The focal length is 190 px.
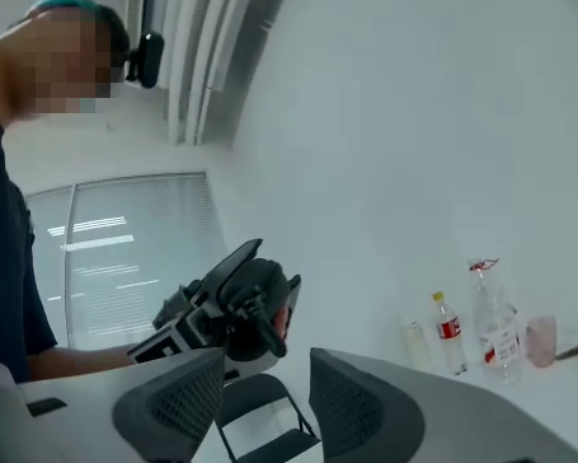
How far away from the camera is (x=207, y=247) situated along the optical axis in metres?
1.273

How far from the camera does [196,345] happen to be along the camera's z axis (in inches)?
5.16

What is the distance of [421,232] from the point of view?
50.9cm

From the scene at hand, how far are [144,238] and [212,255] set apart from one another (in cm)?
49.9

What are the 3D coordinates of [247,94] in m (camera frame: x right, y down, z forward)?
(-0.321, -1.149, 1.435)

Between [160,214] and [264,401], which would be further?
[160,214]

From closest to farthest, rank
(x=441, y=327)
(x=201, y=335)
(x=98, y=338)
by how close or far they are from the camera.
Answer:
1. (x=201, y=335)
2. (x=441, y=327)
3. (x=98, y=338)

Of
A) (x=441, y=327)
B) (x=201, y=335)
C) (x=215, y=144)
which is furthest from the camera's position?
(x=215, y=144)

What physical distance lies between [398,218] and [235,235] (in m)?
1.092

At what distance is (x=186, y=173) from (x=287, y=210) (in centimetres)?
103.6

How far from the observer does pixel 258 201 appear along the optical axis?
1.348m

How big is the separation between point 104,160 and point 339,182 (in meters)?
1.881

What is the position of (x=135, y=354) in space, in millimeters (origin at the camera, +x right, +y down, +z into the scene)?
(-126, 99, 110)

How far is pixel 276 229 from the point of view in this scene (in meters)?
1.166

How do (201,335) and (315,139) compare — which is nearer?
(201,335)

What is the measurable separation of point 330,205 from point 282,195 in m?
0.374

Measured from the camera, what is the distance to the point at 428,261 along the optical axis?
49.0 centimetres

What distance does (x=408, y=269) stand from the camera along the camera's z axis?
0.543 meters

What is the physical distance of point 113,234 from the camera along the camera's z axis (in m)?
1.018

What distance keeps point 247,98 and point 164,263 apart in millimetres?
1444

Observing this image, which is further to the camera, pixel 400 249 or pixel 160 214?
pixel 160 214

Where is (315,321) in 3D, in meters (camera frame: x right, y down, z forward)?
(0.137, 0.434, 0.878)

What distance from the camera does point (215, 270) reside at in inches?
7.93
